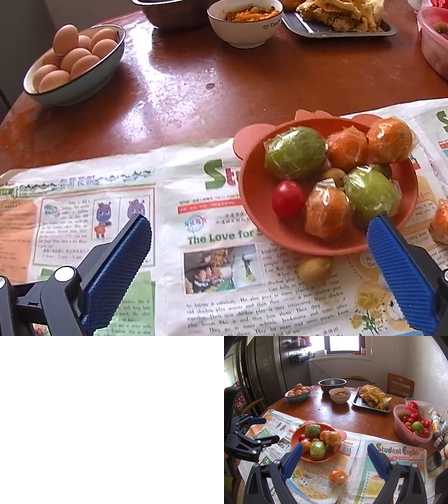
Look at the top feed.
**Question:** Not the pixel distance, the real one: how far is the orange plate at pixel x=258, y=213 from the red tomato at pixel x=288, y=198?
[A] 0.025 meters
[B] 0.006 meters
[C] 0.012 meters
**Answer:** [A]

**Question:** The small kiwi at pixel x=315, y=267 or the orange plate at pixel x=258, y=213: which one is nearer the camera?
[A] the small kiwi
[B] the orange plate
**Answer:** [A]

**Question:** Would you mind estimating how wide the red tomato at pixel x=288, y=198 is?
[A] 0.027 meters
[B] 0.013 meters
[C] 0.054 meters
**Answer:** [A]

